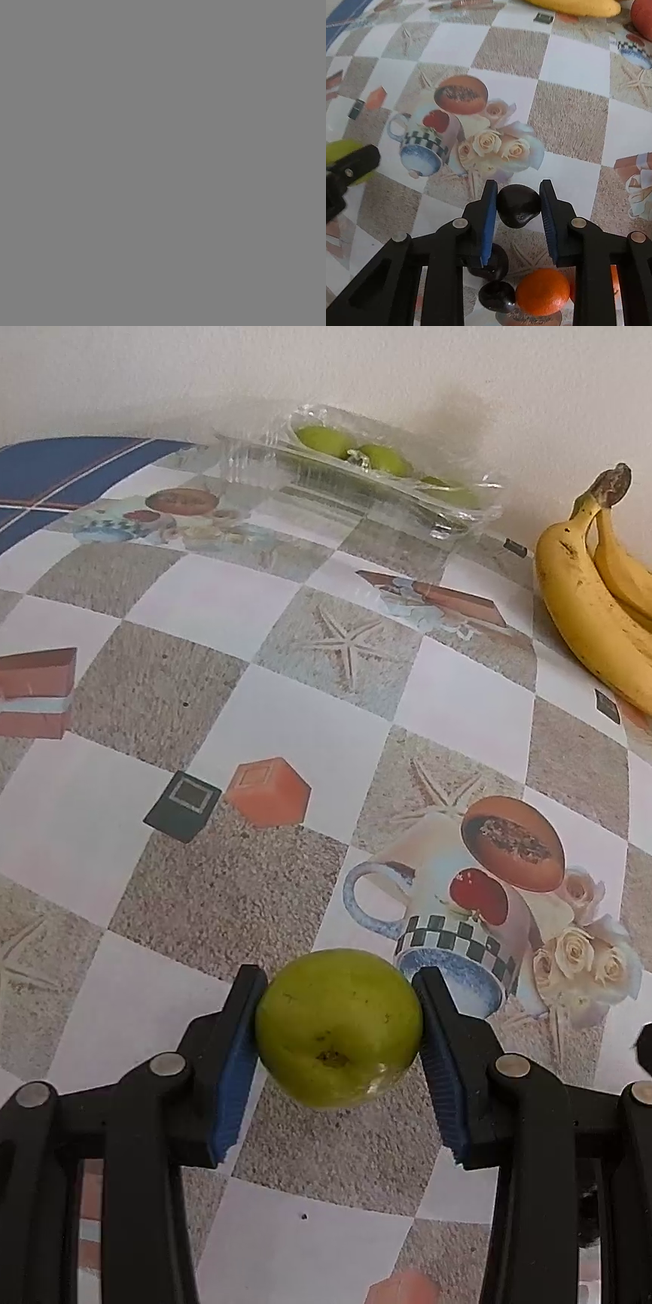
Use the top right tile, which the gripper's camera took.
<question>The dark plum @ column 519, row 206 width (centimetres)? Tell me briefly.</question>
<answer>Around 2.7 cm, I'd say.</answer>
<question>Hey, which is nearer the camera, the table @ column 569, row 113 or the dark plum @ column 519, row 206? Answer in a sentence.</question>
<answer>The dark plum is nearer.</answer>
